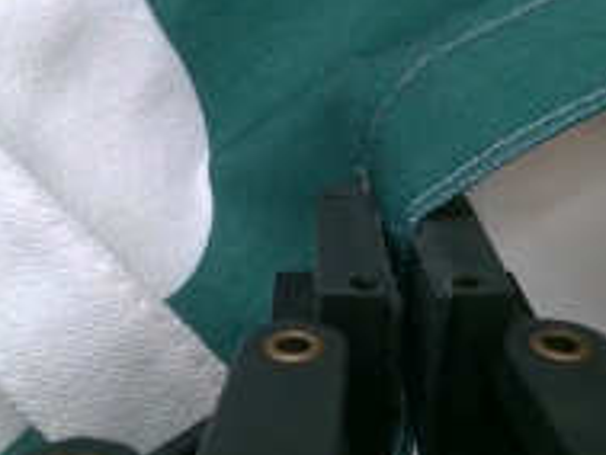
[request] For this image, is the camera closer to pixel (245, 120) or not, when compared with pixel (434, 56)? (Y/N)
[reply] N
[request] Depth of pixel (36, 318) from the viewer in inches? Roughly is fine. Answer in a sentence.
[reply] Seen from the camera, pixel (36, 318) lies at a depth of 4 inches.
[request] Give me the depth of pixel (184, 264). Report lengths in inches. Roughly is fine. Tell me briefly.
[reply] In camera coordinates, pixel (184, 264) has a depth of 5 inches.
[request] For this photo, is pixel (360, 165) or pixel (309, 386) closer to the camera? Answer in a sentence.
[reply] Between pixel (309, 386) and pixel (360, 165), the nearer to the camera turns out to be pixel (309, 386).
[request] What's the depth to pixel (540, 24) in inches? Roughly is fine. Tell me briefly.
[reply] The camera's distance to pixel (540, 24) comes out to 4 inches.
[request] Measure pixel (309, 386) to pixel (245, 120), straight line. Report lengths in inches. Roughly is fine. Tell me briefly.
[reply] As the crow flies, pixel (309, 386) to pixel (245, 120) is 4 inches.
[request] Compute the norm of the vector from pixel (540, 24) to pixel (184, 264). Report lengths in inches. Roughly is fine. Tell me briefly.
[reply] Between pixel (540, 24) and pixel (184, 264), the distance is 3 inches.
